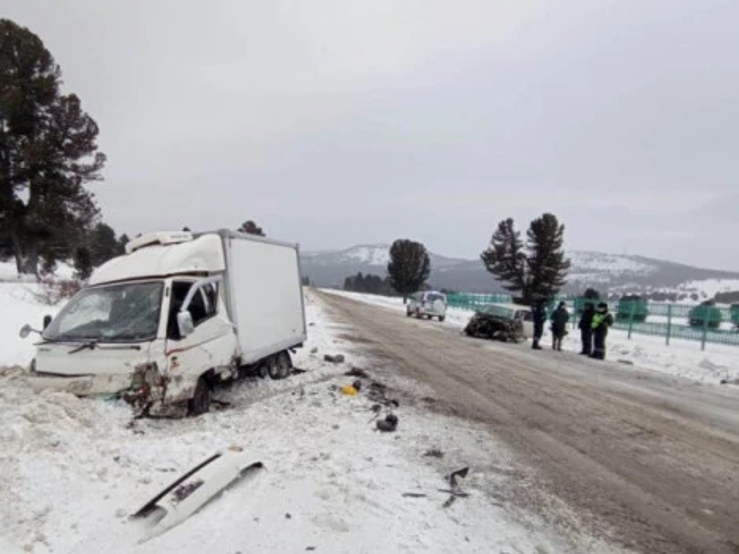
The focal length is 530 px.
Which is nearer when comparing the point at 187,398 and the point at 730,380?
the point at 187,398

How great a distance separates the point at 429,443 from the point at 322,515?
2.48 meters

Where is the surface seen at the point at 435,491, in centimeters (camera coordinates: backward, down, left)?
(-481, 193, -59)

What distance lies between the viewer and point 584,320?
20.1m

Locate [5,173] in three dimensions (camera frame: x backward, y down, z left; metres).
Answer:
(-25.06, -5.22, 18.34)

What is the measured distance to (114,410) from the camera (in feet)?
18.4

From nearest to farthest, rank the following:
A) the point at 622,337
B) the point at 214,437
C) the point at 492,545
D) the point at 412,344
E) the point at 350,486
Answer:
1. the point at 492,545
2. the point at 350,486
3. the point at 214,437
4. the point at 412,344
5. the point at 622,337

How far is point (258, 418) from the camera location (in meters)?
6.72

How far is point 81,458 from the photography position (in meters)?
4.48

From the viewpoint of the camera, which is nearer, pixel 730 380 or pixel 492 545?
pixel 492 545

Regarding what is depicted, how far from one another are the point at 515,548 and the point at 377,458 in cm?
193

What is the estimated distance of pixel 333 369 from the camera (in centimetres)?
1090

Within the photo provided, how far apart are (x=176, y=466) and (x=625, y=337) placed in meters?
24.7

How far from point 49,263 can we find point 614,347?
97.5ft

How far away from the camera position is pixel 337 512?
416cm

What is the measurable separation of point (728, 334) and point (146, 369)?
68.3 ft

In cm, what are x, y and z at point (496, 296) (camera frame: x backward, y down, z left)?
(-4599, 170, -1064)

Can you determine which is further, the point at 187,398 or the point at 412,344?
the point at 412,344

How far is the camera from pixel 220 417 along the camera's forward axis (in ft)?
21.5

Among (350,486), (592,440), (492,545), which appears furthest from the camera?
(592,440)

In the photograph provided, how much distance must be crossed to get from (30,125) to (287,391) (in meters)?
25.2

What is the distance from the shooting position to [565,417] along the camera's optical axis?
8262mm

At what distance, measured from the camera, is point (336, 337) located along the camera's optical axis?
58.3 feet
